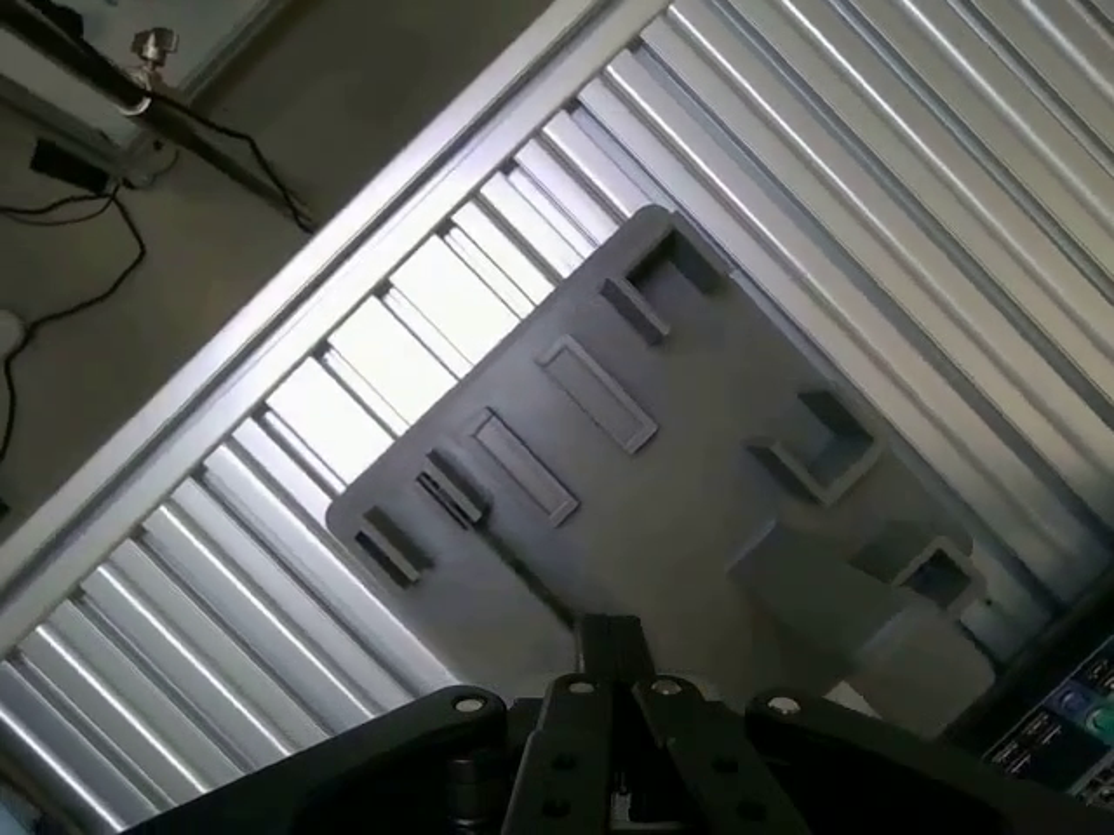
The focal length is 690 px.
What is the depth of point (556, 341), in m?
0.295
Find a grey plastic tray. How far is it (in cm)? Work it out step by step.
Location: (624, 447)
Edges: (486, 358), (796, 683)
Size in the image = sqrt((796 - 486)**2 + (683 - 358)**2) = 449 px
Actual size ~ 20.2 cm
Distance from the camera = focal length * actual size / size in the image = 690 * 20.2 / 449 = 31.0 cm
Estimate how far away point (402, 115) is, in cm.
113.4
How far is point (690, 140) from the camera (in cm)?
31.2
